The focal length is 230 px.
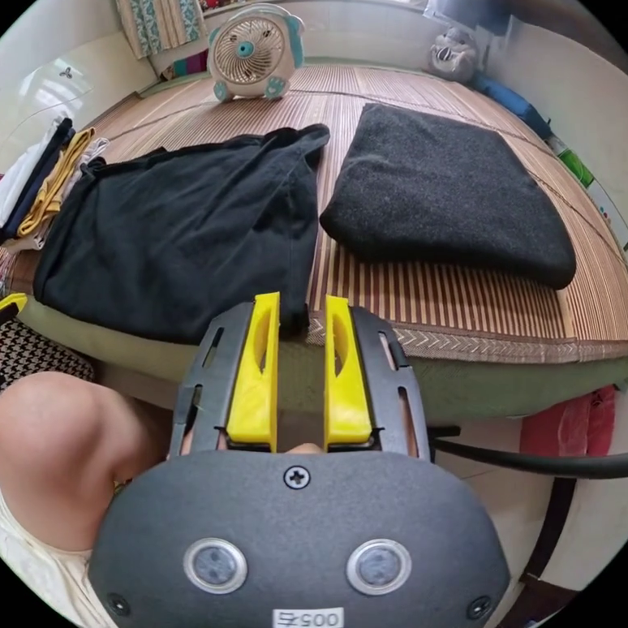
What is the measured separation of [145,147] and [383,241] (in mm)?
708

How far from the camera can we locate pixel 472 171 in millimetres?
269

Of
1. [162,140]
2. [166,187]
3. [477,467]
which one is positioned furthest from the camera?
[477,467]

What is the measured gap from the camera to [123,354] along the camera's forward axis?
0.871 ft

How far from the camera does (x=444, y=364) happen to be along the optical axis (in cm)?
21.9

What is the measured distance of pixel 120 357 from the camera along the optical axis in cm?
26.7

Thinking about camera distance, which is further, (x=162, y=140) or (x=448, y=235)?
(x=162, y=140)

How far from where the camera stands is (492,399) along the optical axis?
23.4 cm

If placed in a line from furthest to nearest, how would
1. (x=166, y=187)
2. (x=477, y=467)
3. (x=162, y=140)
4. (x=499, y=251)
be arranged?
(x=477, y=467), (x=162, y=140), (x=166, y=187), (x=499, y=251)

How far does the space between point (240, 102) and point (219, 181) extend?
501mm

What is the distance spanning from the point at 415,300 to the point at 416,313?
0.62 inches

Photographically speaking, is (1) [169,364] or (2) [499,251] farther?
(1) [169,364]

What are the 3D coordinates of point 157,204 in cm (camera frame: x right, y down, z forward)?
(-27.6, -19.2, 31.3)

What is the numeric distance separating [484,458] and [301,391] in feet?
1.059

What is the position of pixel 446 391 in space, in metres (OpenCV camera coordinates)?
(0.156, 0.092, 0.232)

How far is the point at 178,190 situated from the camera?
1.056 feet

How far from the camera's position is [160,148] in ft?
1.259

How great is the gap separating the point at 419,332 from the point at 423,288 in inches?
2.15

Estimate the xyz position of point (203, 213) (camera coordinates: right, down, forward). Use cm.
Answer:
(-16.6, -14.9, 29.3)

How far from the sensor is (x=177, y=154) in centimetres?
36.2

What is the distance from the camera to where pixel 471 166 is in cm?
27.4

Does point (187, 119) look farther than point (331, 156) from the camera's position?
Yes

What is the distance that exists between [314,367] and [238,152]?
0.408 meters
